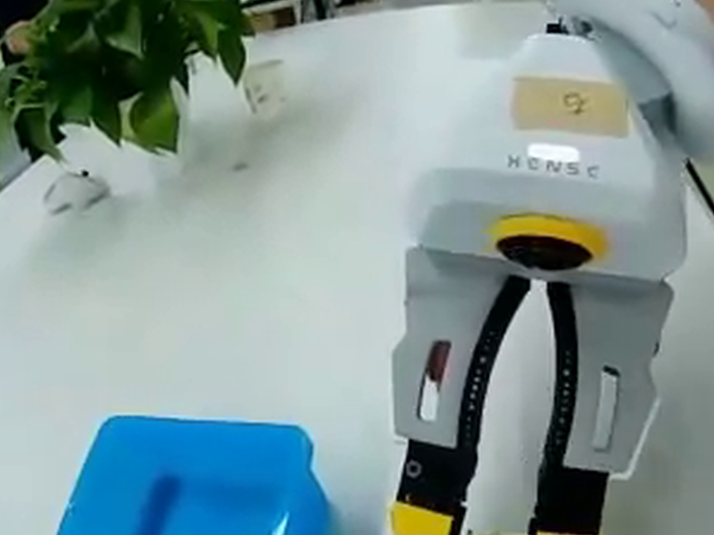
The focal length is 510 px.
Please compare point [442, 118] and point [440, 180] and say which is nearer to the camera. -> point [440, 180]
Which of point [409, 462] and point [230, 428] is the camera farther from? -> point [230, 428]
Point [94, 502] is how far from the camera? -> ~20.9 cm
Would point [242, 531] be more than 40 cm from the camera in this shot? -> nope
